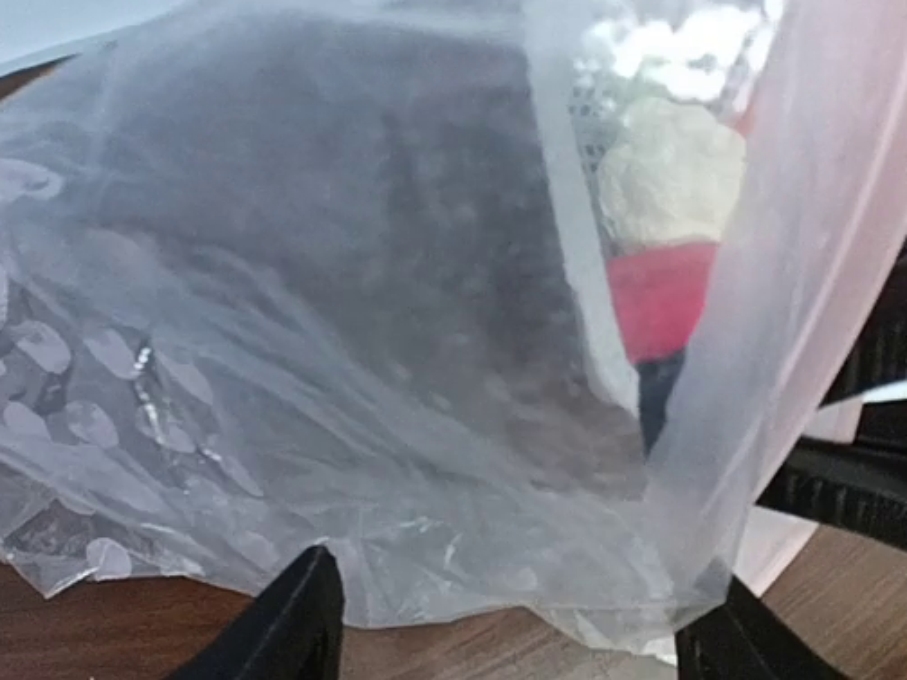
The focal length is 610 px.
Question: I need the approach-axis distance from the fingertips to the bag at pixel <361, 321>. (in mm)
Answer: 218 mm.

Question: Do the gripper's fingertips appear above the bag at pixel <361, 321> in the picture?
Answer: No.

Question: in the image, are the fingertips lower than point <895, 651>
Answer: No.

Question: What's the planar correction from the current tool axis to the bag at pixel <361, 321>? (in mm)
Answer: Left: 80 mm, down: 73 mm.

